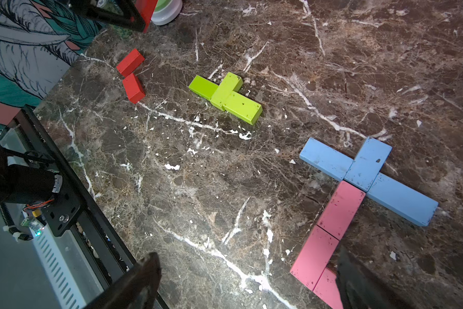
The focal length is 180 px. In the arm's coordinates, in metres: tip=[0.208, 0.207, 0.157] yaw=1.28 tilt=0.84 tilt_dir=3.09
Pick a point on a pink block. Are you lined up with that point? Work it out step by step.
Pink block: pixel (319, 246)
Going straight down, the gripper lands at: (275, 242)
Offset right in the image ≈ 0.053 m
Offset up in the image ≈ -0.002 m
Image right, in the arm's axes = (cos(yaw), sin(yaw)) = (cos(1.28), sin(1.28)) = (0.287, 0.958)
Image up, in the arm's axes = (-sin(yaw), cos(yaw)) = (-0.958, 0.287)
Move = offset right · image right + offset up · image up = 0.053 · (0.287, 0.958) + (-0.002) · (-0.958, 0.287) = (0.017, 0.050) m
New position = tip + move = (0.208, 0.207) + (0.017, 0.050) = (0.225, 0.257) m
Distance to move = √(0.017² + 0.050²) = 0.053 m
Lined up (within 0.02 m)? 0.053 ≥ 0.02, so no
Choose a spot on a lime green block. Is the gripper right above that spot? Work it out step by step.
Lime green block: pixel (239, 105)
Going straight down, the gripper lands at: (275, 242)
Offset right in the image ≈ -0.046 m
Offset up in the image ≈ 0.190 m
Image right, in the arm's axes = (cos(yaw), sin(yaw)) = (cos(1.28), sin(1.28)) = (0.287, 0.958)
Image up, in the arm's axes = (-sin(yaw), cos(yaw)) = (-0.958, 0.287)
Move = offset right · image right + offset up · image up = -0.046 · (0.287, 0.958) + 0.190 · (-0.958, 0.287) = (-0.195, 0.010) m
New position = tip + move = (0.208, 0.207) + (-0.195, 0.010) = (0.013, 0.217) m
Distance to move = √((-0.195)² + 0.010²) = 0.195 m
Lined up (within 0.02 m)? 0.195 ≥ 0.02, so no
